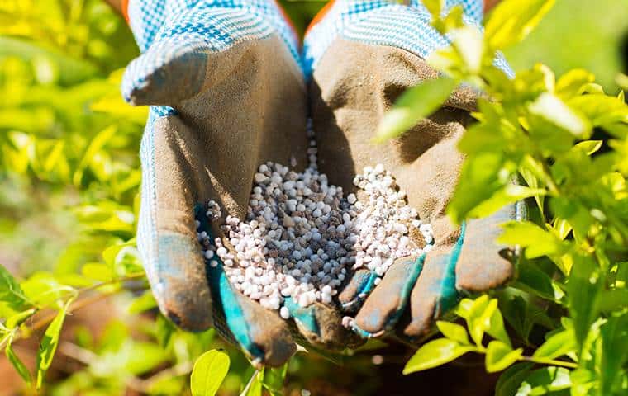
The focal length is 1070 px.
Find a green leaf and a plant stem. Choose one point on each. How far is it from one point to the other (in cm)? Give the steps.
Green leaf: pixel (583, 294), depth ≈ 42.6 cm
Plant stem: pixel (549, 362), depth ≈ 44.9 cm
Gap in the image plane ≈ 3.2 cm
Depth gap = 44.9 − 42.6 = 2.3 cm
Straight-line distance = √(gap in the image plane² + depth gap²) = √(3.2² + 2.3²) = 3.9 cm
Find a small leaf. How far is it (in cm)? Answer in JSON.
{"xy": [414, 107], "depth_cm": 36.9}
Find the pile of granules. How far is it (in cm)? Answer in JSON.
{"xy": [314, 233], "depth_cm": 55.2}
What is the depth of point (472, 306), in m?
0.45
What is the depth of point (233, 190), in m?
0.54
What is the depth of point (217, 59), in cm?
50.4
